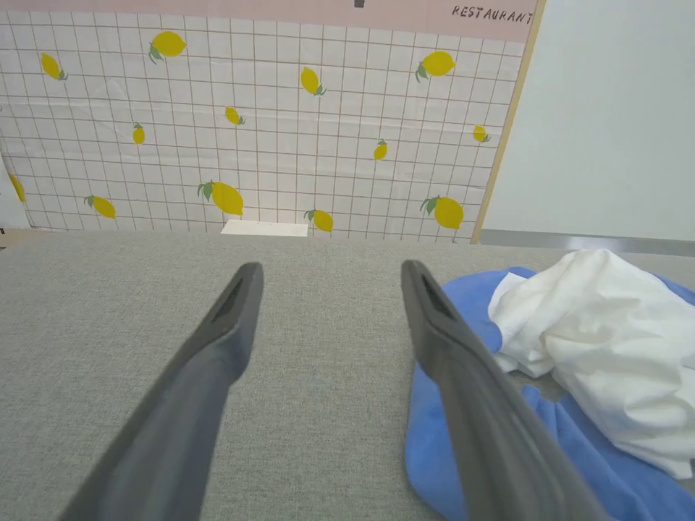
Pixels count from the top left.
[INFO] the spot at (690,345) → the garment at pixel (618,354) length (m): 0.039
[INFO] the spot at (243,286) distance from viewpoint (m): 0.093
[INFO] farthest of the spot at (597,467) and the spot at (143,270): spot at (143,270)
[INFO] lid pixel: No lid visible
